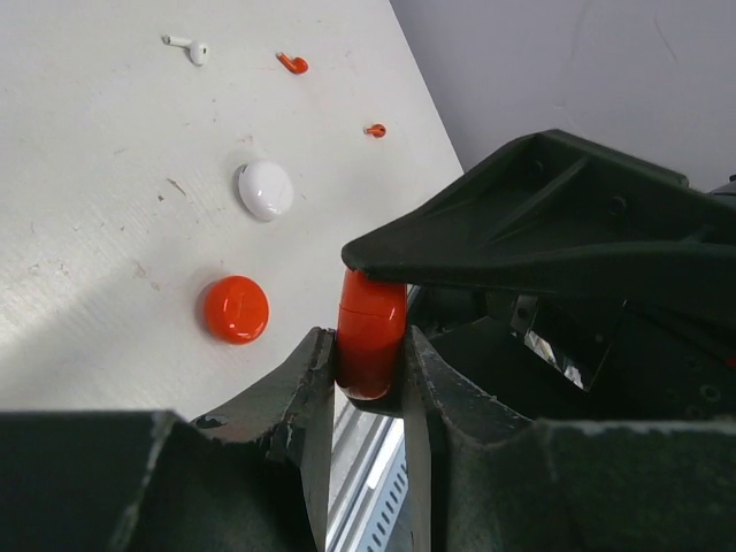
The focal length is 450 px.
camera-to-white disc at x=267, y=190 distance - 35.4 cm
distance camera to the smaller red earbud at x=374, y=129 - 52.6 cm
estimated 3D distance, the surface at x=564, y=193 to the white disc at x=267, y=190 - 26.2 cm
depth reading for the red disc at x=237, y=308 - 31.0 cm
